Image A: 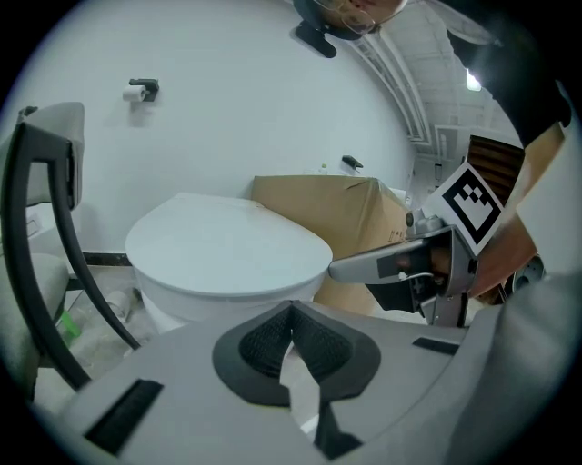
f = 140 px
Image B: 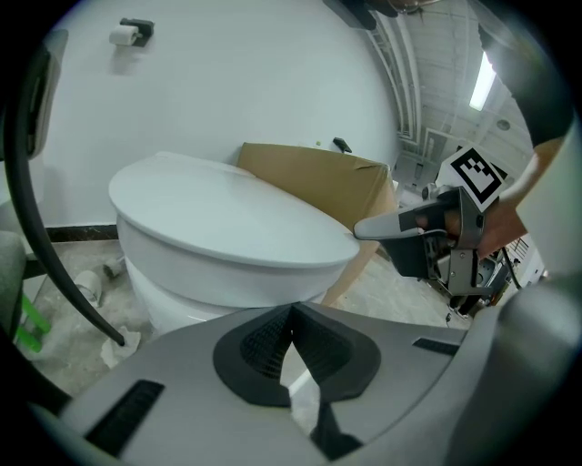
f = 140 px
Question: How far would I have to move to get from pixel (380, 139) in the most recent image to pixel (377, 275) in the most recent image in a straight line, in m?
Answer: ~2.18 m

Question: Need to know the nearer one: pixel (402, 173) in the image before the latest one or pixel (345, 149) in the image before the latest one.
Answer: Pixel (345, 149) in the image before the latest one

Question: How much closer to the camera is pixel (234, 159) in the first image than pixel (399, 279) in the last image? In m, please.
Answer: 0.63 m

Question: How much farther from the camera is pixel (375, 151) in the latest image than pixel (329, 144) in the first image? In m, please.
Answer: 0.79 m

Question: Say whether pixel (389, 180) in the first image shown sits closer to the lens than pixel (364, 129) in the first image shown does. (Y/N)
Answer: N

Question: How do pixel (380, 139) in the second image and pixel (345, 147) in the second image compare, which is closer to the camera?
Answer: Pixel (345, 147) in the second image

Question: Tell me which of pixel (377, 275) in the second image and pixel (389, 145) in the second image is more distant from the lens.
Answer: Pixel (389, 145) in the second image

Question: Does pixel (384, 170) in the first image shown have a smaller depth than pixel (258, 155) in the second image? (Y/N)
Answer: N

